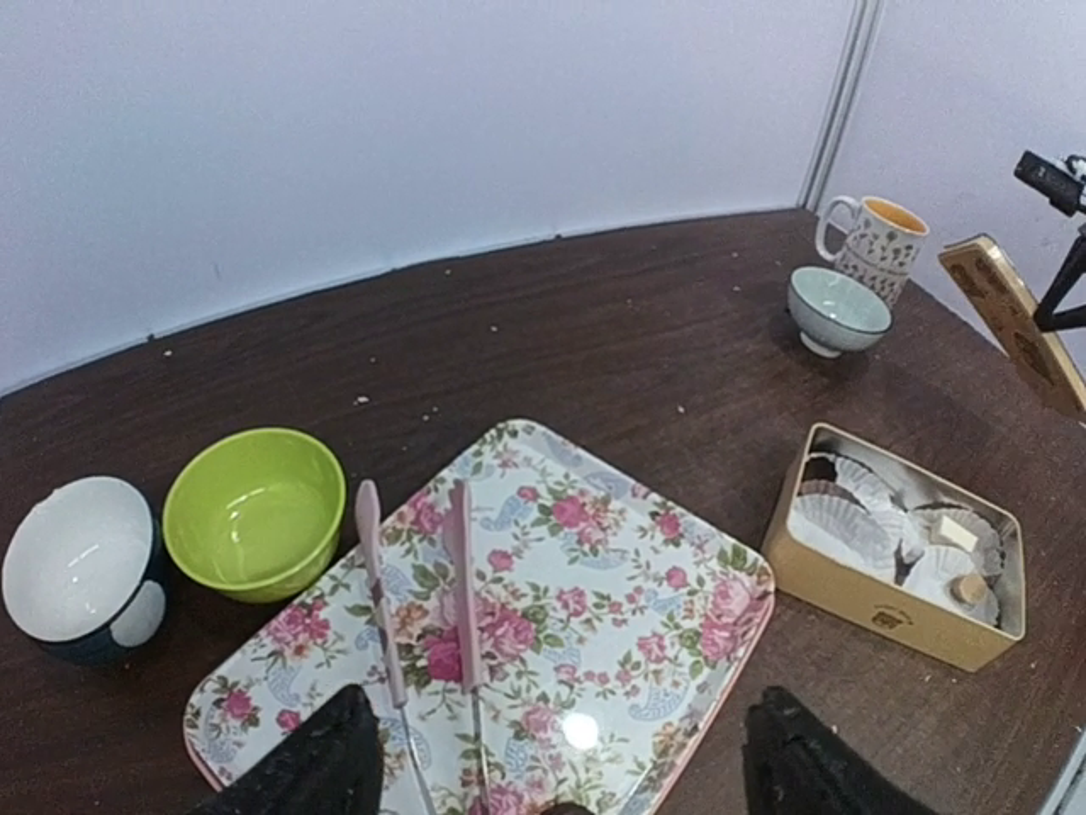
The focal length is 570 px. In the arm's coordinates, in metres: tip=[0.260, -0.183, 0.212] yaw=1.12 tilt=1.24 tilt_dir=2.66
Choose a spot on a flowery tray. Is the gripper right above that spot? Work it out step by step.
Flowery tray: at (623, 612)
Spot straight below the gripper: below the picture
Gap right in the picture: about 0.052 m
Gap up in the picture: about 0.125 m
Picture right, in the arm's axes = (cos(yaw), sin(yaw)) = (cos(1.12), sin(1.12)) = (0.436, 0.900)
Picture up, in the arm's axes = (-sin(yaw), cos(yaw)) = (-0.900, 0.436)
Move = gap right * picture right + gap up * picture up = 0.052 * (0.436, 0.900) + 0.125 * (-0.900, 0.436) = (-0.090, 0.101) m
Target = tip + move = (0.260, -0.183) + (-0.090, 0.101) = (0.170, -0.082) m
Length of the move = sqrt((-0.090)^2 + 0.101^2) = 0.135 m
Lined up (within 0.02 m)? 0.135 >= 0.02, so no
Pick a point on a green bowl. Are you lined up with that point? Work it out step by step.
Green bowl: at (255, 508)
Spot straight below the gripper: below the picture
Gap right in the picture: about -0.183 m
Gap up in the picture: about 0.169 m
Picture right, in the arm's axes = (cos(yaw), sin(yaw)) = (cos(1.12), sin(1.12)) = (0.436, 0.900)
Picture up, in the arm's axes = (-sin(yaw), cos(yaw)) = (-0.900, 0.436)
Move = gap right * picture right + gap up * picture up = -0.183 * (0.436, 0.900) + 0.169 * (-0.900, 0.436) = (-0.232, -0.091) m
Target = tip + move = (0.260, -0.183) + (-0.232, -0.091) = (0.028, -0.274) m
Length of the move = sqrt((-0.232)^2 + (-0.091)^2) = 0.249 m
Lined up (within 0.02 m)? 0.249 >= 0.02, so no
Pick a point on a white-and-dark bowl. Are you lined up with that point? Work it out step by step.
White-and-dark bowl: at (85, 561)
Spot straight below the gripper: below the picture
Gap right in the picture: about -0.283 m
Gap up in the picture: about 0.100 m
Picture right, in the arm's axes = (cos(yaw), sin(yaw)) = (cos(1.12), sin(1.12)) = (0.436, 0.900)
Picture up, in the arm's axes = (-sin(yaw), cos(yaw)) = (-0.900, 0.436)
Move = gap right * picture right + gap up * picture up = -0.283 * (0.436, 0.900) + 0.100 * (-0.900, 0.436) = (-0.213, -0.211) m
Target = tip + move = (0.260, -0.183) + (-0.213, -0.211) = (0.047, -0.394) m
Length of the move = sqrt((-0.213)^2 + (-0.211)^2) = 0.300 m
Lined up (within 0.02 m)? 0.300 >= 0.02, so no
